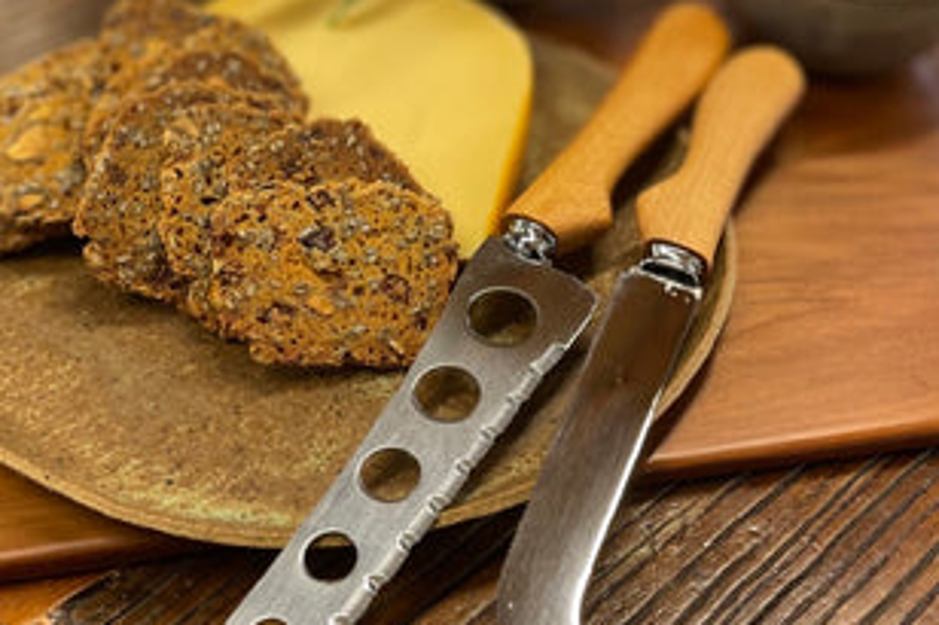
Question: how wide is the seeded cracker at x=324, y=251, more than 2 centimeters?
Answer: yes

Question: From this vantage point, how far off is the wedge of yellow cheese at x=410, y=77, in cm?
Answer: 57.2 centimeters

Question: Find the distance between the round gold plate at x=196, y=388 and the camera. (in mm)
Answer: 481 millimeters

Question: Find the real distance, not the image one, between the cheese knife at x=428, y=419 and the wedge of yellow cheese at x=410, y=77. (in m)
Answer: 0.143 meters

